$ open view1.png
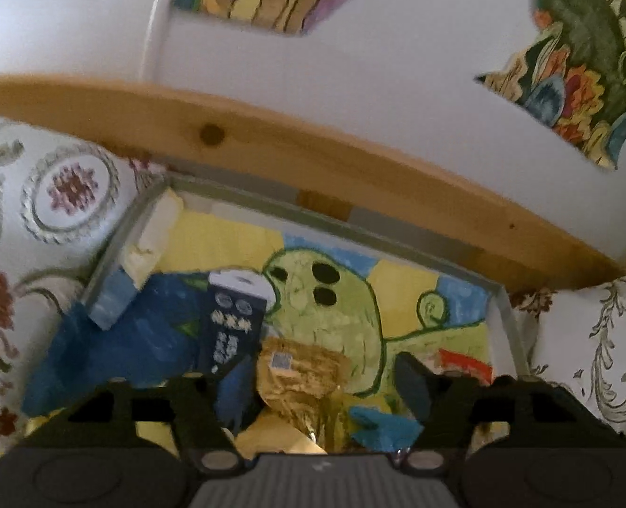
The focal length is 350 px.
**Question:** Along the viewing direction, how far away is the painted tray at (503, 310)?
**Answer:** about 12.8 inches

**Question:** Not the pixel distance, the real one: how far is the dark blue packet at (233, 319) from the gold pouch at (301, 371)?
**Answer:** about 2.3 inches

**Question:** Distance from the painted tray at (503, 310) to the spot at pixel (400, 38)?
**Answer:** about 11.4 inches

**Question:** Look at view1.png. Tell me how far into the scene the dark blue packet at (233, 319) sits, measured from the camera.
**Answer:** about 9.0 inches

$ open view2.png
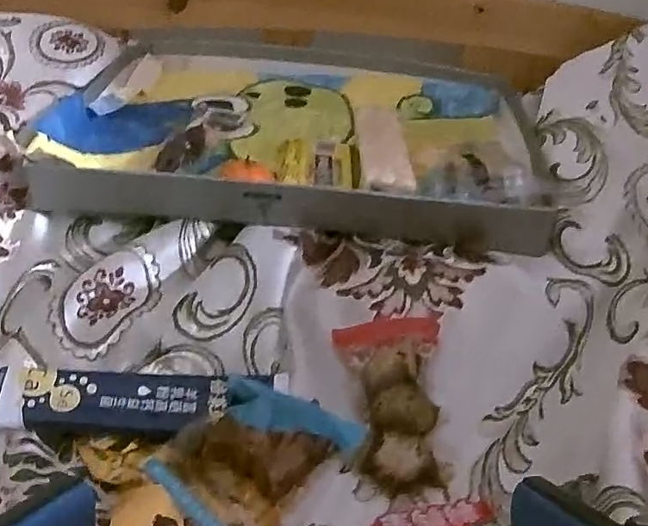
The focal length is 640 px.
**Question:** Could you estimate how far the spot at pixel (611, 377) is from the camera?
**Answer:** about 13.0 inches

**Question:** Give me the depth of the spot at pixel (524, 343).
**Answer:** about 13.9 inches

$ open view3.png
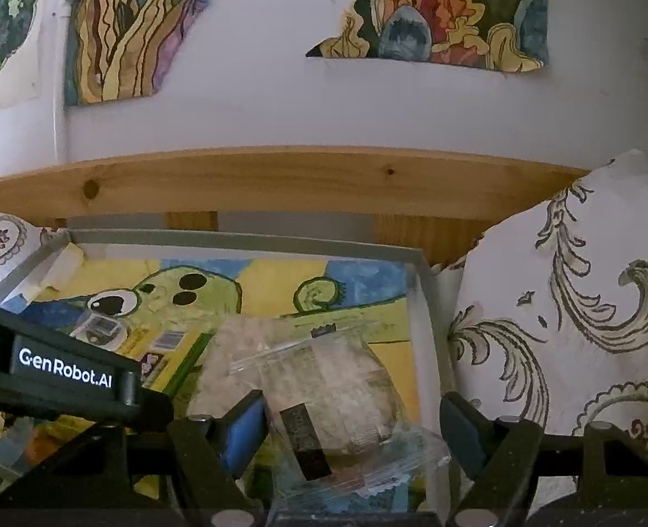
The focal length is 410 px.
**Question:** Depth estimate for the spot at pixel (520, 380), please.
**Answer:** about 7.4 inches

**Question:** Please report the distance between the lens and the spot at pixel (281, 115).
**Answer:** about 15.6 inches

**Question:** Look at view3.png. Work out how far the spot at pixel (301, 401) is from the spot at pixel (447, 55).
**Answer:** about 14.3 inches

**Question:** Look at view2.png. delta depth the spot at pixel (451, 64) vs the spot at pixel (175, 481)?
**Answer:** about 12.3 inches

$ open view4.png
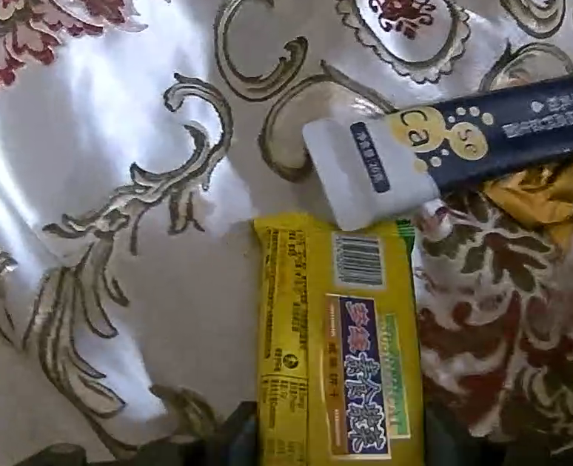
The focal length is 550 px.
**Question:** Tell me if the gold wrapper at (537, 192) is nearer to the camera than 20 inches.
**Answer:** yes

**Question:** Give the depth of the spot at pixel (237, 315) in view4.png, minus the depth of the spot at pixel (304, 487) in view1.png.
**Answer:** 5.2 inches

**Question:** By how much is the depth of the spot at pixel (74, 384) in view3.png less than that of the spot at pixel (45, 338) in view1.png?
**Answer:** 2.5 inches

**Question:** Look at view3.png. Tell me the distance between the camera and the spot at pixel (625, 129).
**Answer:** about 13.9 inches

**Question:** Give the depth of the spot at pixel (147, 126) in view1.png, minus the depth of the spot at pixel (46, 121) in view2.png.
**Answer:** -7.4 inches

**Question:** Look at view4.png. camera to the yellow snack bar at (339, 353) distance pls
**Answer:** about 6.1 inches

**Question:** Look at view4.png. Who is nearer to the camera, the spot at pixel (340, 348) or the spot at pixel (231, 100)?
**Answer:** the spot at pixel (340, 348)

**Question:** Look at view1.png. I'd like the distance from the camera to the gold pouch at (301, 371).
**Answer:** about 8.7 inches

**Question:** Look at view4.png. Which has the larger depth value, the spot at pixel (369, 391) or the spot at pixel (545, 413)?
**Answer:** the spot at pixel (545, 413)

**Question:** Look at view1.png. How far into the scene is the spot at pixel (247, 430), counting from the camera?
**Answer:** about 6.9 inches

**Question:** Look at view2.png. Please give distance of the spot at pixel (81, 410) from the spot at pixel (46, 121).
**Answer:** about 9.3 inches

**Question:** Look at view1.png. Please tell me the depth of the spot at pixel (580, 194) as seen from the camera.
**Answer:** about 13.8 inches

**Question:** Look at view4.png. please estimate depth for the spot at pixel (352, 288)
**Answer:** about 6.7 inches

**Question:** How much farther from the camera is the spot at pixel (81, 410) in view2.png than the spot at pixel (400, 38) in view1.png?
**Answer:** 1.7 inches

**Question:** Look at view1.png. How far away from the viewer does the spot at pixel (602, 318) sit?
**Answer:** about 10.1 inches

